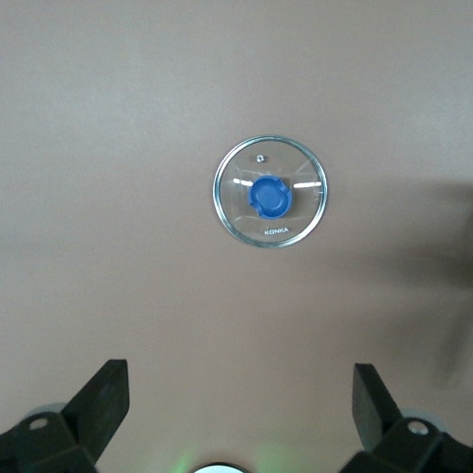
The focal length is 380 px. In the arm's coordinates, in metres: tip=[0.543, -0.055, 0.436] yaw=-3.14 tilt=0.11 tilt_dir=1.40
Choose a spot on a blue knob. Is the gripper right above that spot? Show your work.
Blue knob: at (269, 196)
Spot straight below the gripper: (264, 225)
Offset right in the picture ~ 0.010 m
Offset up in the picture ~ 0.050 m
Picture right, in the arm's axes = (cos(yaw), sin(yaw)) = (cos(-3.14), sin(-3.14)) = (-1.000, -0.002)
Picture up, in the arm's axes = (-sin(yaw), cos(yaw)) = (0.002, -1.000)
Move = offset right * picture right + offset up * picture up = 0.010 * (-1.000, -0.002) + 0.050 * (0.002, -1.000) = (-0.010, -0.050) m
Goal = tip + move = (0.543, -0.055) + (-0.010, -0.050) = (0.533, -0.105) m
Distance to move = sqrt((-0.010)**2 + (-0.050)**2) = 0.051 m
Lined up (within 0.02 m)? 0.051 >= 0.02, so no
